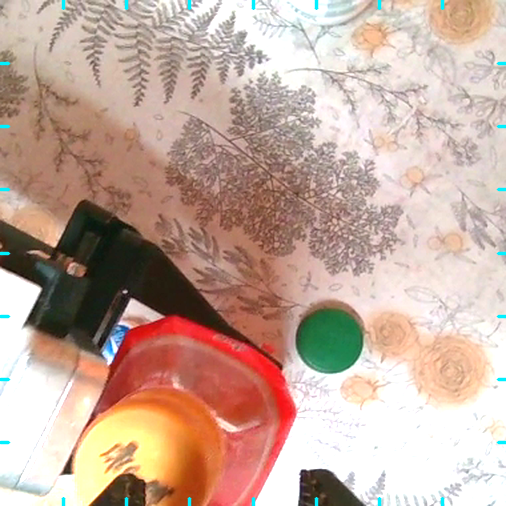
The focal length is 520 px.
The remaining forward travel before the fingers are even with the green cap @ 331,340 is 21 cm.
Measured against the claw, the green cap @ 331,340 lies right.
